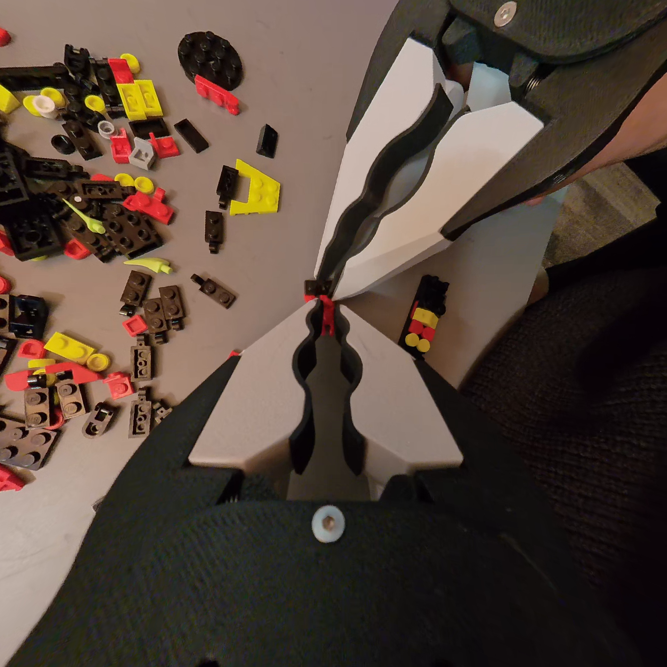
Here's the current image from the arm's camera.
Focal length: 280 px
What's the distance to the point at (184,262) from the camera position (centimeters)?
14.2 cm
How far apart, point to point, are the point at (230,58) and the point at (423,175) (centimeters)?
13.8 cm
Depth reading at the point at (397,50) (centimeters)?
10.8 cm
Report the depth value at the point at (230,58). (in centimeters)
15.6 cm
